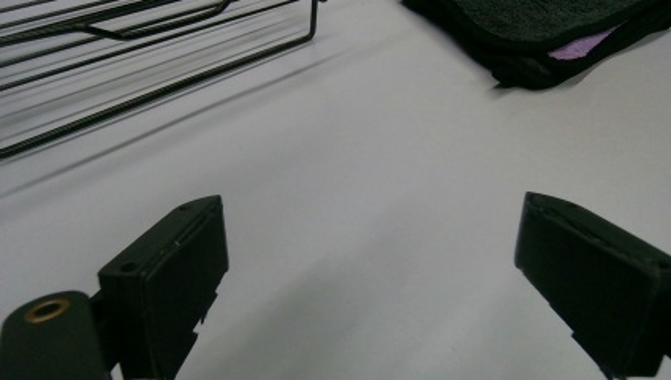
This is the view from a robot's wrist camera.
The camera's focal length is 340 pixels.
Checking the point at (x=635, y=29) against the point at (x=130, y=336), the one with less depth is the point at (x=130, y=336).
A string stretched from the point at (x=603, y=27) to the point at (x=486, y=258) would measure 22.4 cm.
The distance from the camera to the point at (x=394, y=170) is 18.2 cm.
